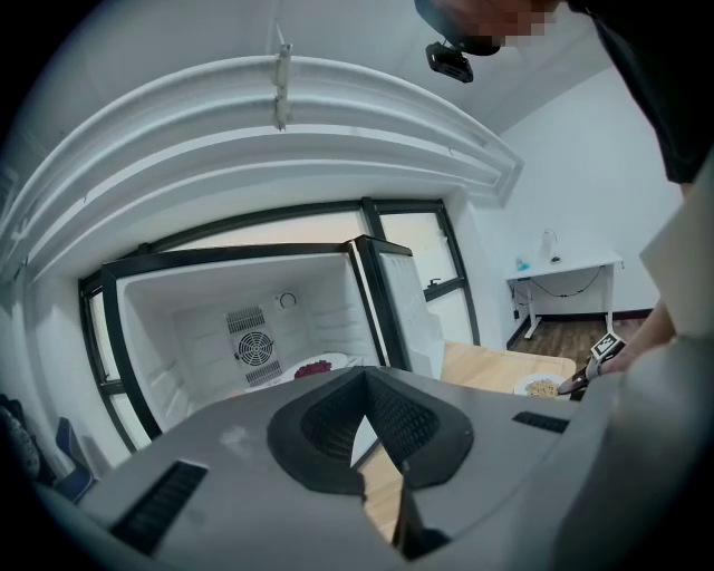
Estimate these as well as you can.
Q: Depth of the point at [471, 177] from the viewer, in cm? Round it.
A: 147 cm.
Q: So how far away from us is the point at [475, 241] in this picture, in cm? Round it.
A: 141 cm.
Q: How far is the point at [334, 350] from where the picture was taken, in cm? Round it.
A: 44 cm.
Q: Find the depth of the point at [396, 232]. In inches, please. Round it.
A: 53 in.
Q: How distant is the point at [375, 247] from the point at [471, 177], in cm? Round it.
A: 198 cm.
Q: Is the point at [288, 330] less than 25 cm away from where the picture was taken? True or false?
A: False.
